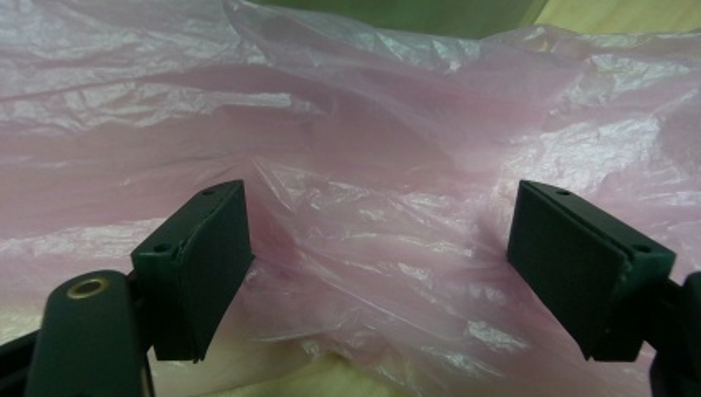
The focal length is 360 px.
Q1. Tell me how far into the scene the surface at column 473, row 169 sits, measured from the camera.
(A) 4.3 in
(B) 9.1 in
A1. (A)

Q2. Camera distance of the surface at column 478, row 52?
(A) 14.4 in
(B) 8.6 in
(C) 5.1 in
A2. (C)

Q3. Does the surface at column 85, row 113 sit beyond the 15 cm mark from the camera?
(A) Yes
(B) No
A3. (B)

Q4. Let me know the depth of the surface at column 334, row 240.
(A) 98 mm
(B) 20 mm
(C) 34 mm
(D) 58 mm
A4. (A)

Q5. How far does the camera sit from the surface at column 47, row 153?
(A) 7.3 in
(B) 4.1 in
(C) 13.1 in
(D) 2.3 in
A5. (B)

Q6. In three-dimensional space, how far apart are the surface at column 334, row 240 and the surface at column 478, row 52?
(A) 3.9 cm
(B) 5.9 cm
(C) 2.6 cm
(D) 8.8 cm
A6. (D)

